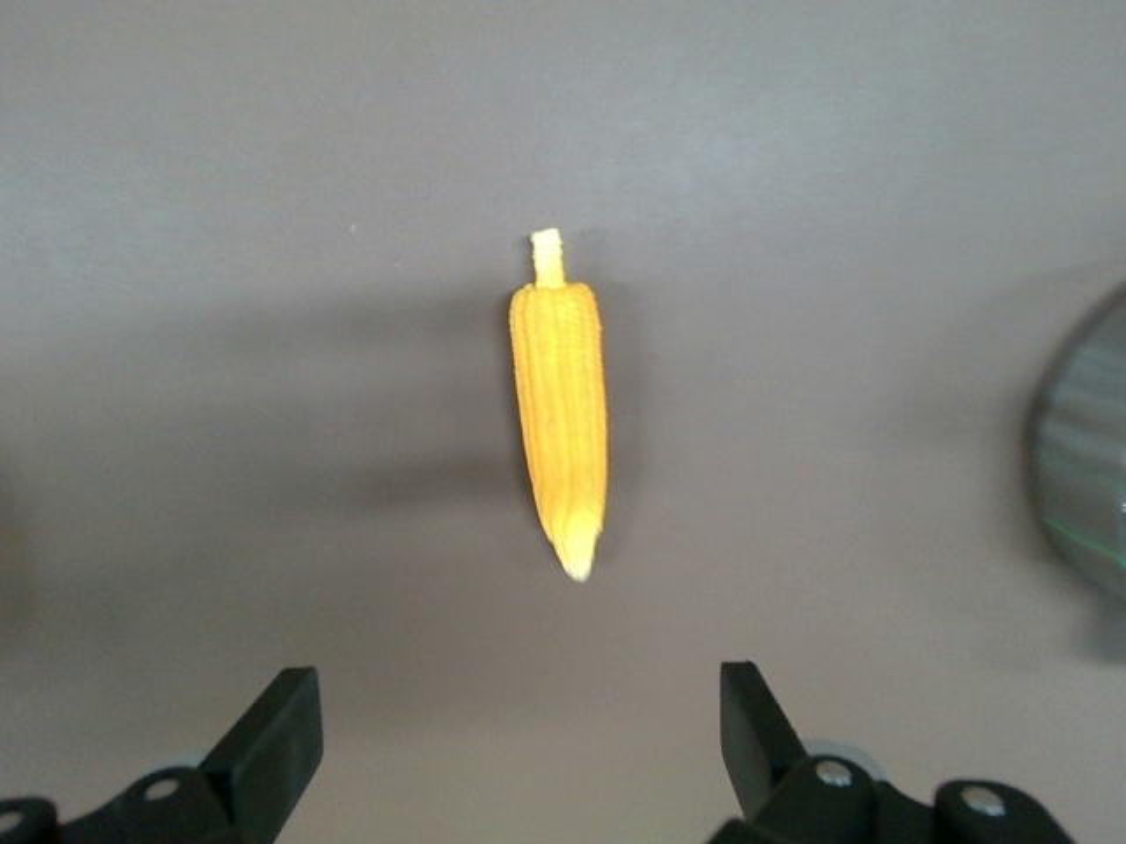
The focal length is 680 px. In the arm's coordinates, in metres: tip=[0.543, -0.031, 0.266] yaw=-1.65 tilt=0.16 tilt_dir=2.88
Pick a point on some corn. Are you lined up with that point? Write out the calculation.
Corn: at (553, 315)
Spot straight below the gripper: (555, 423)
Error right in the image ≈ -0.001 m
Error up in the image ≈ 0.059 m
Image right, in the arm's axes = (cos(yaw), sin(yaw)) = (cos(-1.65), sin(-1.65)) = (-0.079, -0.997)
Image up, in the arm's axes = (-sin(yaw), cos(yaw)) = (0.997, -0.079)
Move = error right * image right + error up * image up = -0.001 * (-0.079, -0.997) + 0.059 * (0.997, -0.079) = (0.059, -0.004) m
New position = tip + move = (0.543, -0.031) + (0.059, -0.004) = (0.602, -0.035) m
Length of the move = sqrt(0.059^2 + (-0.004)^2) = 0.059 m
Lined up (within 0.02 m)? 0.059 >= 0.02, so no
